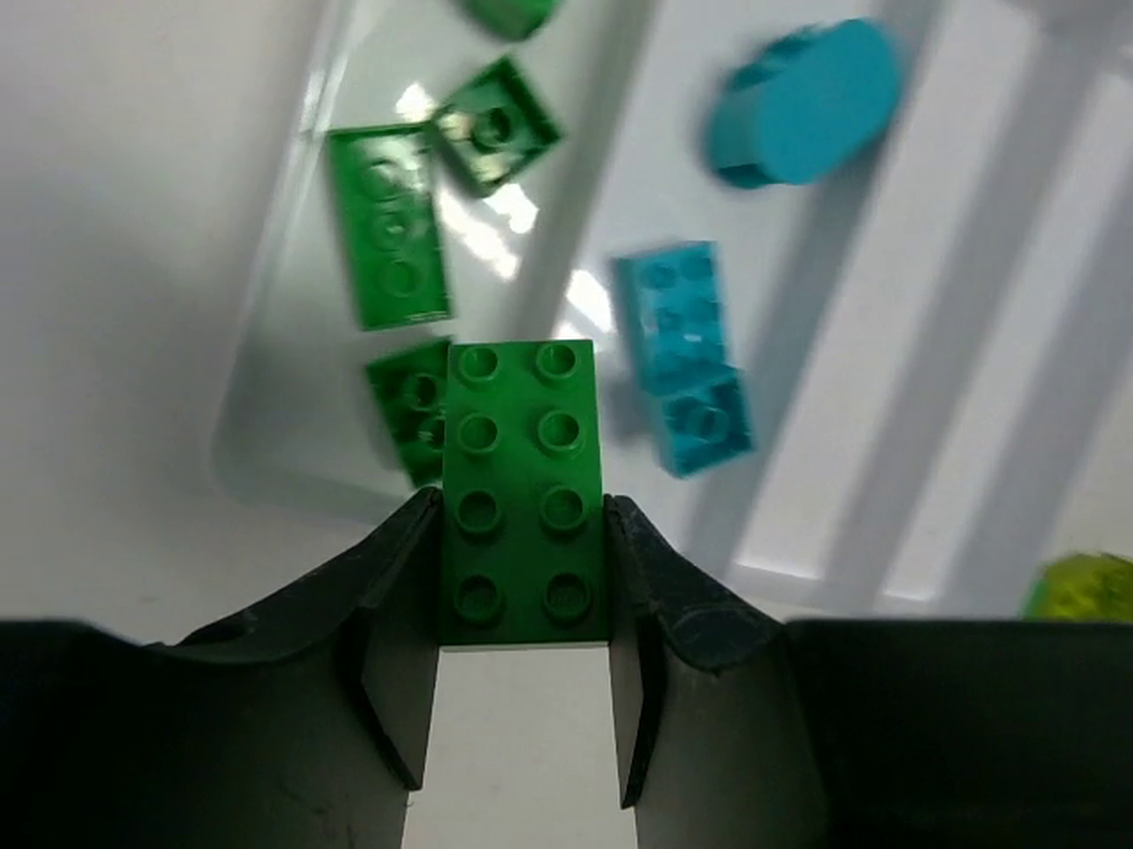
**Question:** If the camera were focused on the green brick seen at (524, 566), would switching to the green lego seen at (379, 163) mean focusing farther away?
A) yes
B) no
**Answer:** A)

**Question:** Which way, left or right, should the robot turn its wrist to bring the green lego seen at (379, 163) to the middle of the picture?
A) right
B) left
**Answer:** B)

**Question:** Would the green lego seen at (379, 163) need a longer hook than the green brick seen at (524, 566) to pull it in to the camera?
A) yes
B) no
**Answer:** A)

